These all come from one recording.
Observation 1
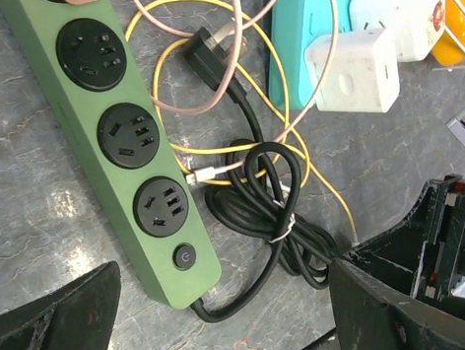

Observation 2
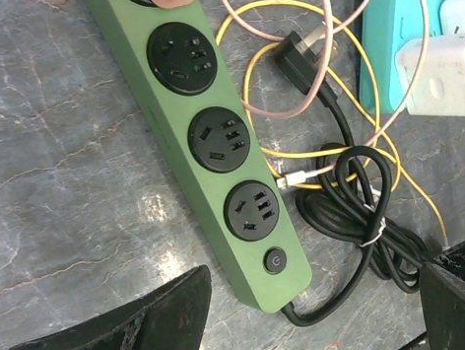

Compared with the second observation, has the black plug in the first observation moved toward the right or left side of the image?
left

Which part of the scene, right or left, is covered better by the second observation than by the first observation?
left

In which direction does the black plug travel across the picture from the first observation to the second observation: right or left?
right

